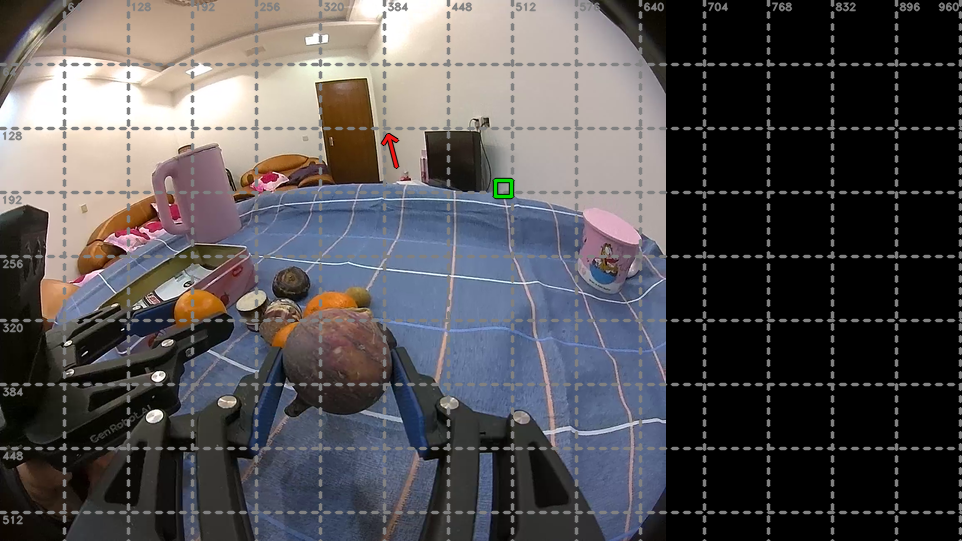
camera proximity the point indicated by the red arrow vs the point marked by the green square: The point marked by the green square.
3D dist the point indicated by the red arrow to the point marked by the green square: 266 cm.
